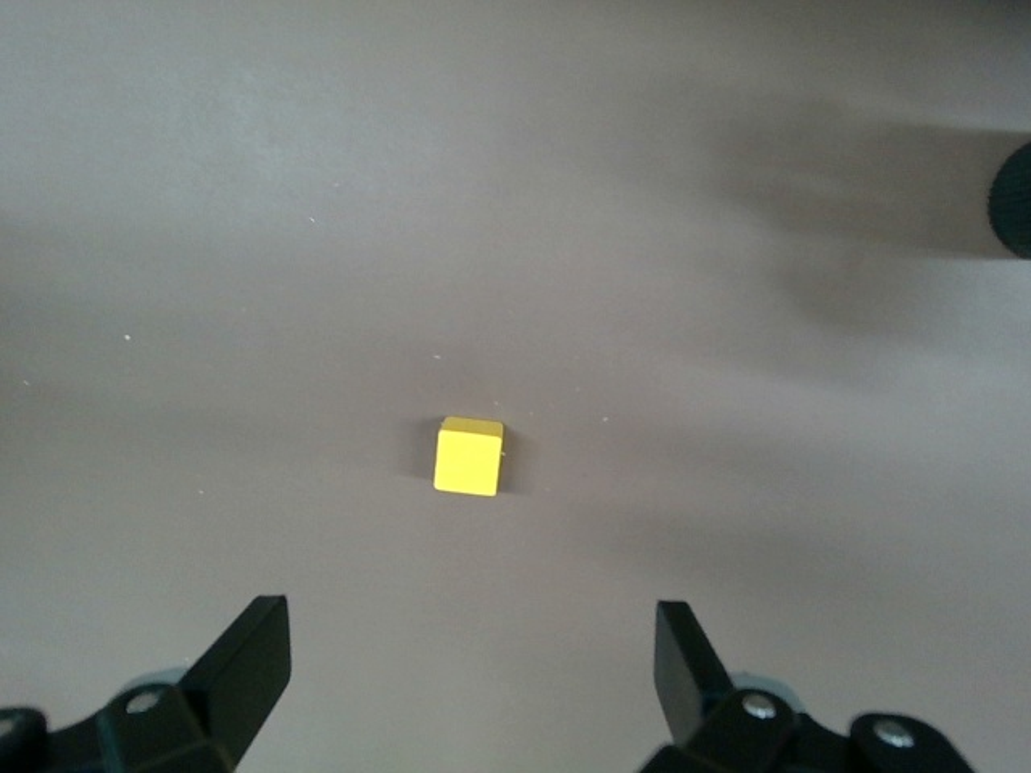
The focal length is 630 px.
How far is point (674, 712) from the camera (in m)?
0.130
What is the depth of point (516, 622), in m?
0.568
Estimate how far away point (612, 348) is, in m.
0.516
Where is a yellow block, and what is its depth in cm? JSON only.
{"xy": [467, 442], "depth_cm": 48.6}
